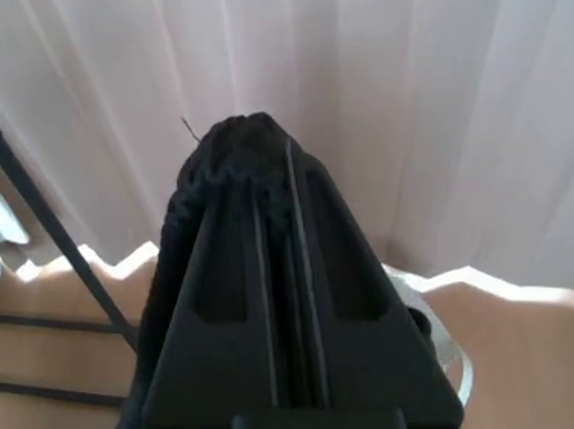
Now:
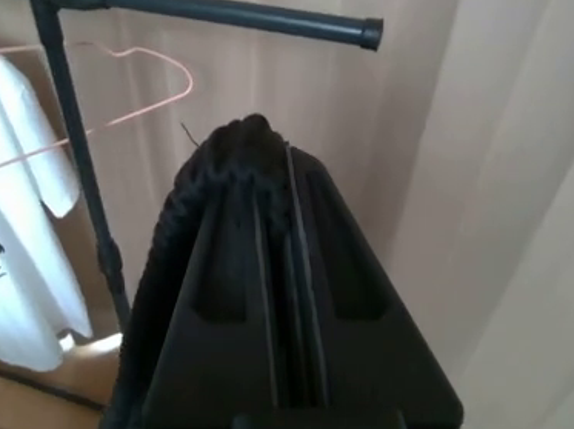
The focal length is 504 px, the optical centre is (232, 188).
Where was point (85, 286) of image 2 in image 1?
[17, 197]
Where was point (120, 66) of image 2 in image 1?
out of view
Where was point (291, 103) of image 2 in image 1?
out of view
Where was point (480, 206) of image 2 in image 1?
out of view
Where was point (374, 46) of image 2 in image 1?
out of view
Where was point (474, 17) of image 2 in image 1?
out of view
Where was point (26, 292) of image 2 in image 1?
out of view
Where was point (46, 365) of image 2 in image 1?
out of view
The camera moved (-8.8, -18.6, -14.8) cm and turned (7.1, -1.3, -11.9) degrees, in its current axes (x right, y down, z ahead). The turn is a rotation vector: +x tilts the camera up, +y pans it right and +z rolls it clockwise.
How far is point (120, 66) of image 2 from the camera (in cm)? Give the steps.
Same point in image 1: out of view, so can't triangulate
Depth by eye ≈ 79.9 cm
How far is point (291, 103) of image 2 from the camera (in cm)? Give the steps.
Same point in image 1: out of view, so can't triangulate
Depth by eye ≈ 74.8 cm
